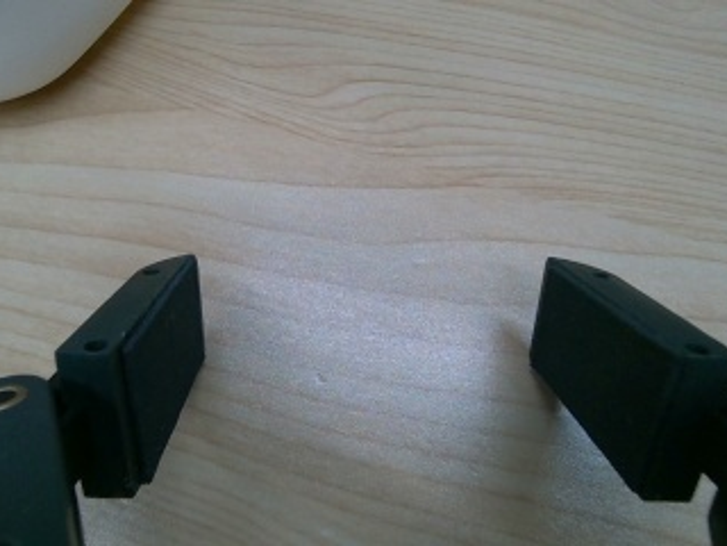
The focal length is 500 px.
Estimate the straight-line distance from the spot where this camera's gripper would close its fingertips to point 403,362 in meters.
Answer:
0.017

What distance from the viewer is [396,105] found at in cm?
14.0

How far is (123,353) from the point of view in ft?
0.198

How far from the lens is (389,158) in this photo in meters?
0.131

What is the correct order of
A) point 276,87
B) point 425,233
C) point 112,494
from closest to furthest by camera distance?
point 112,494, point 425,233, point 276,87

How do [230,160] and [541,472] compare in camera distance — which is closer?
[541,472]

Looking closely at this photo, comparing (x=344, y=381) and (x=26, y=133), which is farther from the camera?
(x=26, y=133)

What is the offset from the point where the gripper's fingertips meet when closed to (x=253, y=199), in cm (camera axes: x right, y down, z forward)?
(-2.8, -2.5, 0.9)

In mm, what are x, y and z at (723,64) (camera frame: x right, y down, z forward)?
(109, -63, 157)

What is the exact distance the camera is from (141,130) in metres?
0.130

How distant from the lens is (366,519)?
9.0cm

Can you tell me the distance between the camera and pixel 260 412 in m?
0.097

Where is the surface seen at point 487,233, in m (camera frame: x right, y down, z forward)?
(0.030, -0.010, 0.122)

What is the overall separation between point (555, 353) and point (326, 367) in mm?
44

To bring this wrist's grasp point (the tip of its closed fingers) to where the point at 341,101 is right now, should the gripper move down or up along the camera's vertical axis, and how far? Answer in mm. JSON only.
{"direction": "up", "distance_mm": 55}

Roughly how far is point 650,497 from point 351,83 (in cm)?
12.1

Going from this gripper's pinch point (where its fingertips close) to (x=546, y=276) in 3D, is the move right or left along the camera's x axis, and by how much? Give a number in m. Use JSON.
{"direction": "right", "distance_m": 0.032}

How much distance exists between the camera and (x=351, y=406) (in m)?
0.099

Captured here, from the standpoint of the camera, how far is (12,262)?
10.8 centimetres

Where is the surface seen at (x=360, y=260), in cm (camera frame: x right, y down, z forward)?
(-0.1, -0.3, 11.5)

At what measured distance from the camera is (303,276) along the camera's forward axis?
4.42 inches

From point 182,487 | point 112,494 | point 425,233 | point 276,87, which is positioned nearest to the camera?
point 112,494

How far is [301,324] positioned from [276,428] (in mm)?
23

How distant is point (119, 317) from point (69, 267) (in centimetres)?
5.4

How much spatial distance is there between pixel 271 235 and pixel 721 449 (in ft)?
0.296

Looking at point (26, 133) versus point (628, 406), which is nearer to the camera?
point (628, 406)

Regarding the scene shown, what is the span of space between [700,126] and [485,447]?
0.372 ft
